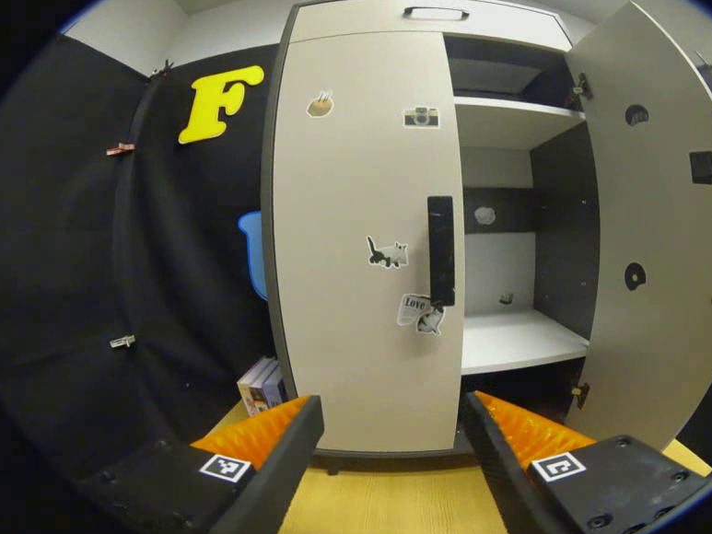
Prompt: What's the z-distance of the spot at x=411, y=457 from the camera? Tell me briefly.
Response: The spot at x=411, y=457 sits about 42.5 centimeters away.

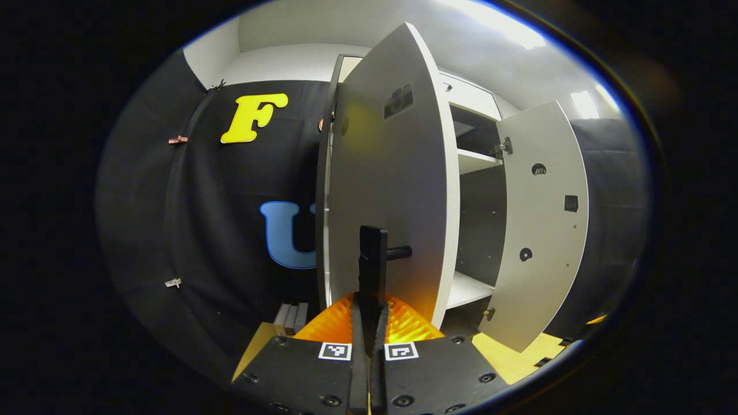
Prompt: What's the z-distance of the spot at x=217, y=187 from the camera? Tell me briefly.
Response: The spot at x=217, y=187 sits about 46.3 centimeters away.

